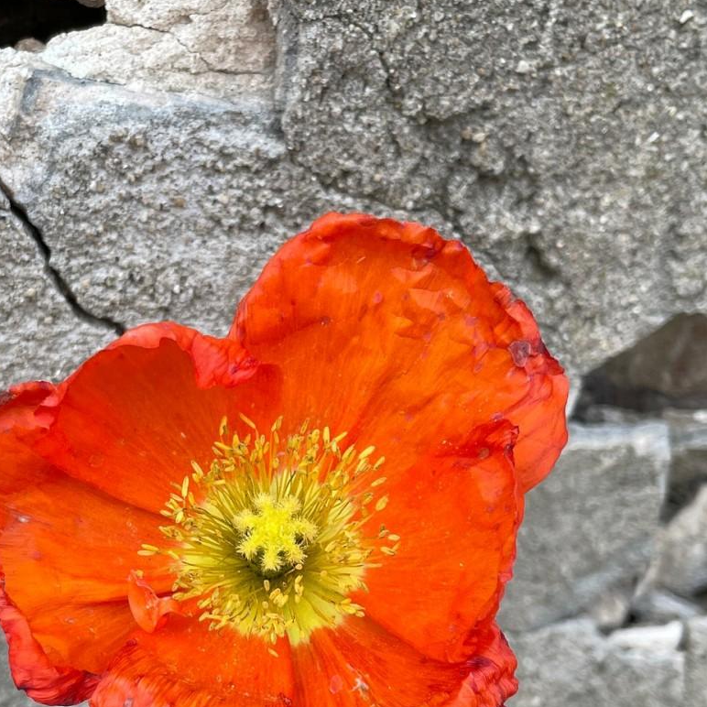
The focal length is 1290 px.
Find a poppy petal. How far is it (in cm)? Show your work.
Pixel: (402, 342)
Edge pixels: (259, 278), (564, 421)
Size in pixels = sqrt((564 - 259)**2 + (421 - 278)**2) = 337 px
Actual size ~ 4.3 cm
Depth = focal length * actual size / size in pixels = 1290 * 4.3 / 337 = 16.5 cm
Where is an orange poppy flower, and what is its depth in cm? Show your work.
Pixel: (276, 520)
Edge pixels: (45, 701), (531, 318)
Size in pixels = sqrt((531 - 45)**2 + (701 - 318)**2) = 619 px
Actual size ~ 7.9 cm
Depth = focal length * actual size / size in pixels = 1290 * 7.9 / 619 = 16.5 cm
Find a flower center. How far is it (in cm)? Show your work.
Pixel: (277, 531)
Edge pixels: (173, 589), (381, 476)
Size in pixels = sqrt((381 - 173)**2 + (589 - 476)**2) = 237 px
Actual size ~ 3.2 cm
Depth = focal length * actual size / size in pixels = 1290 * 3.2 / 237 = 17.4 cm
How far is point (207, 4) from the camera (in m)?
0.19
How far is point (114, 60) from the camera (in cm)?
18.8
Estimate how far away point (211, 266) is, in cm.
19.4
